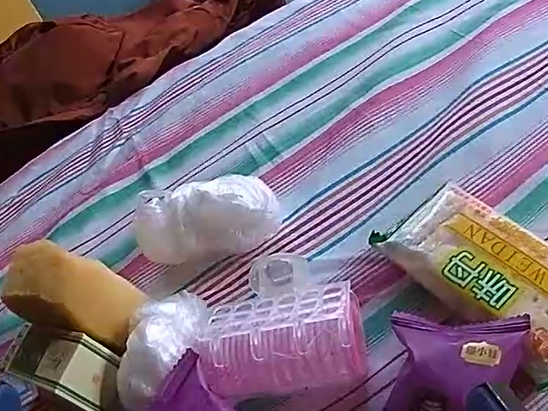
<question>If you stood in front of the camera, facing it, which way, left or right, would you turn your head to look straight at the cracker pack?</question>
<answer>left</answer>
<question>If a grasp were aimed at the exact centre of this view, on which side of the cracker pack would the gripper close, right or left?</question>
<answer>left</answer>
